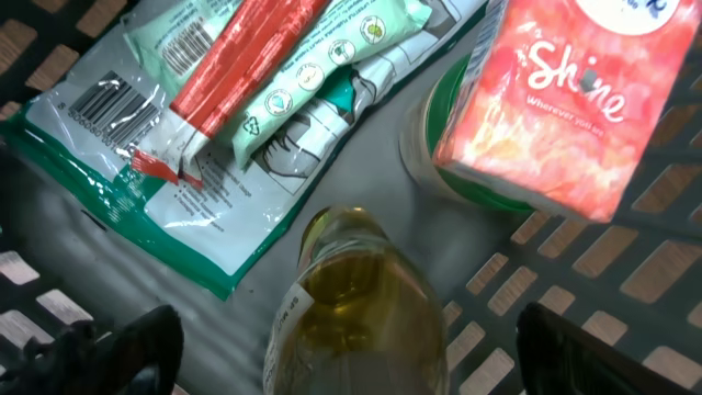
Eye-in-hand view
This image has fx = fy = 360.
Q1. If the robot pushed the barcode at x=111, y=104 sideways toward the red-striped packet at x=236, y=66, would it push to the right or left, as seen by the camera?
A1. Right.

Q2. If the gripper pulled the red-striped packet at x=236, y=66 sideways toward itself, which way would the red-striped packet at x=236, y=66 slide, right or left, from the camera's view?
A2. Right.

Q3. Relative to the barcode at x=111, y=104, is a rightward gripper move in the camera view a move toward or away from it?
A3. Away from.

